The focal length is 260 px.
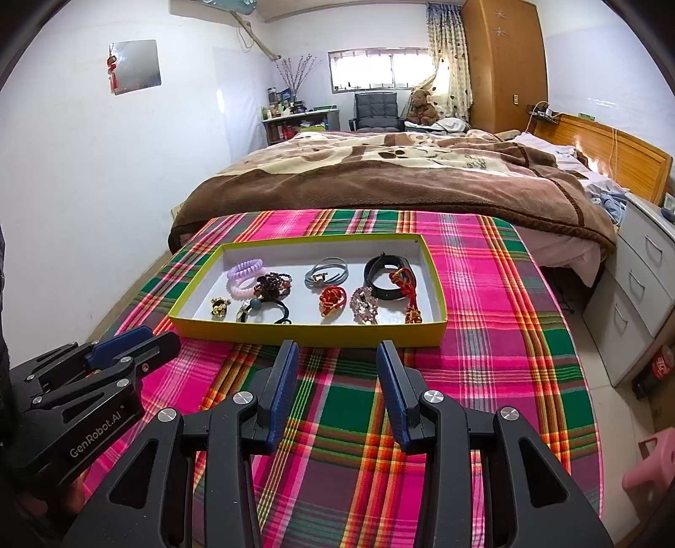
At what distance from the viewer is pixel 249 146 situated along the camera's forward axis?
2.171 m

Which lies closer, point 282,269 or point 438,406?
point 438,406

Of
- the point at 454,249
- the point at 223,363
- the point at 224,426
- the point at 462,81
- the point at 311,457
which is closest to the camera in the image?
the point at 224,426

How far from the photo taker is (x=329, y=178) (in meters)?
0.810

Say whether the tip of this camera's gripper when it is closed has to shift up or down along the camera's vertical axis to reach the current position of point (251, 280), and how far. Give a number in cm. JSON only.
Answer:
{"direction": "up", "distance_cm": 3.9}

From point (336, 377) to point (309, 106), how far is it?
3.103 m

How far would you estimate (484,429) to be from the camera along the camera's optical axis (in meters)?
0.060

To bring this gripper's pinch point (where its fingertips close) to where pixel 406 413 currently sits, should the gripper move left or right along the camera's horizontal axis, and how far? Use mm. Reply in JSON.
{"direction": "right", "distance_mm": 21}

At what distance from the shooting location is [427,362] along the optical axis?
0.207 meters

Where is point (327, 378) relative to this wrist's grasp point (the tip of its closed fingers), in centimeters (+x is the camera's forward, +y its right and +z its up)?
(7.9, -0.8, -4.4)

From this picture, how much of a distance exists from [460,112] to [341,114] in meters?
1.316

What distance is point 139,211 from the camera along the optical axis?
1.188 m

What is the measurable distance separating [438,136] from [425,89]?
147.9 centimetres

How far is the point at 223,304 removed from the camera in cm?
27.6

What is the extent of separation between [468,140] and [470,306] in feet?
4.305

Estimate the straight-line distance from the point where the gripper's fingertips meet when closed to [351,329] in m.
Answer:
0.081

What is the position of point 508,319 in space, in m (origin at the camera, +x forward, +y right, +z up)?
(0.226, 0.180, -0.038)

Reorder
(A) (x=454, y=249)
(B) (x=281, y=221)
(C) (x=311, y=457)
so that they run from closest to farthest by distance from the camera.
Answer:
(C) (x=311, y=457), (A) (x=454, y=249), (B) (x=281, y=221)

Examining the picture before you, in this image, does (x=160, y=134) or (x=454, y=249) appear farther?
(x=160, y=134)

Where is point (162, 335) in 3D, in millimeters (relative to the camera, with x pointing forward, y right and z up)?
(135, -109, -33)

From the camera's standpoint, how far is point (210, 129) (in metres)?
1.628

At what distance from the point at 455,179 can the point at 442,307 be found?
0.706m

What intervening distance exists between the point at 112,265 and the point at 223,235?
46.76 inches

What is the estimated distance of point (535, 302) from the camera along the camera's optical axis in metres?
0.235

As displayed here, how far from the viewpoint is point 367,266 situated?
0.295m

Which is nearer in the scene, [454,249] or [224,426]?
[224,426]

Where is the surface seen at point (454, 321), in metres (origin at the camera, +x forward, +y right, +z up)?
(0.238, 0.119, -0.038)
